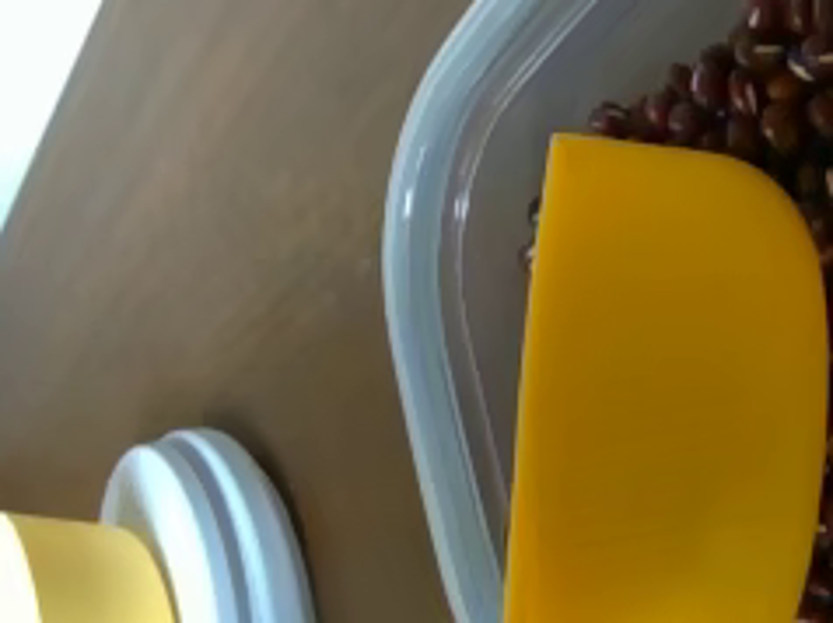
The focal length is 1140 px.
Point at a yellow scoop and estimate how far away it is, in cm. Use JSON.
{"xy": [673, 327], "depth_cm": 11.1}
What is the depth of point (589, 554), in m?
0.10
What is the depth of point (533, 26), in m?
0.17
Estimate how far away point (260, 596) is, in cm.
37.1
